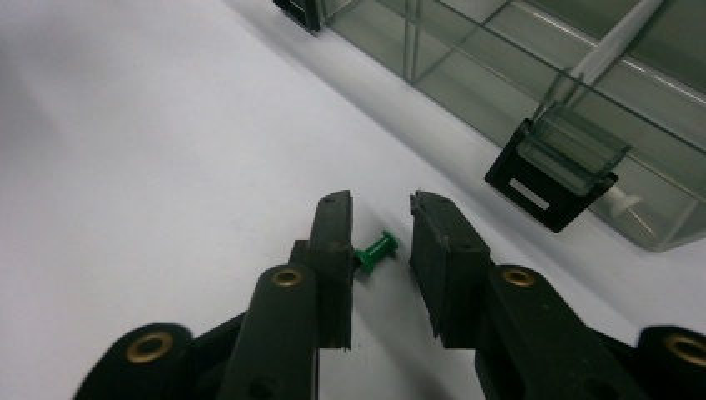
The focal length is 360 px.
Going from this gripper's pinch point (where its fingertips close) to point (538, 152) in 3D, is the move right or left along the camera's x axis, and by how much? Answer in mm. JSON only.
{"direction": "right", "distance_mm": 40}

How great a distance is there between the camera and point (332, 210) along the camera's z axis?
82mm

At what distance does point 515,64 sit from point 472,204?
0.044 metres

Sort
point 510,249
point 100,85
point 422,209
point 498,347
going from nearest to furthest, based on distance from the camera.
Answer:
point 498,347, point 422,209, point 510,249, point 100,85

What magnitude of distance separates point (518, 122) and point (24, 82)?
200 mm

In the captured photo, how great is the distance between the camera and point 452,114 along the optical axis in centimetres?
13.1

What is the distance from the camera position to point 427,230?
8.1cm

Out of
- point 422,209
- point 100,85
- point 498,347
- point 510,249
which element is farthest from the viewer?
point 100,85

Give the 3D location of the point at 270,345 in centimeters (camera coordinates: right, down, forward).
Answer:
(-1.1, 2.1, 5.1)

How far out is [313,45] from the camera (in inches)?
5.94

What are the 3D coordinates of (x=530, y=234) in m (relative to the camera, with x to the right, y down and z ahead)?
(0.055, 0.011, 0.112)

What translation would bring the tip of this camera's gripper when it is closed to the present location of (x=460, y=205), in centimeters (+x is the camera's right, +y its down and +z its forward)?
(2.6, -0.4, 0.5)

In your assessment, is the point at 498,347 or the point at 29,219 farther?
the point at 29,219

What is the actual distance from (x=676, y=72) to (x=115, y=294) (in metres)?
0.203

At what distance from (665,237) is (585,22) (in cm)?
8.8

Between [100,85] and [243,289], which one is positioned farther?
[100,85]

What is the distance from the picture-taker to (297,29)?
155 millimetres

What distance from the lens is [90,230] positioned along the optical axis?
125 mm

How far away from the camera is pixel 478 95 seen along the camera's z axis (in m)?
0.112

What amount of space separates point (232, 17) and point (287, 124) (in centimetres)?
6.7

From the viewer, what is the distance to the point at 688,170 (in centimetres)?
7.6

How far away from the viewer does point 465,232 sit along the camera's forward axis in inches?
2.89

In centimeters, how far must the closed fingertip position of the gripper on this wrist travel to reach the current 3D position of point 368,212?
0.8

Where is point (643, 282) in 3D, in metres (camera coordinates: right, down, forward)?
(0.084, 0.024, 0.103)

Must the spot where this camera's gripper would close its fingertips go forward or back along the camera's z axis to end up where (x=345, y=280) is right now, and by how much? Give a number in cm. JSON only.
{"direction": "back", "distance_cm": 4.2}

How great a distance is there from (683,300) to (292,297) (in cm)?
11.1

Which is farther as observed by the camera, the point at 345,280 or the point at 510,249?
the point at 510,249
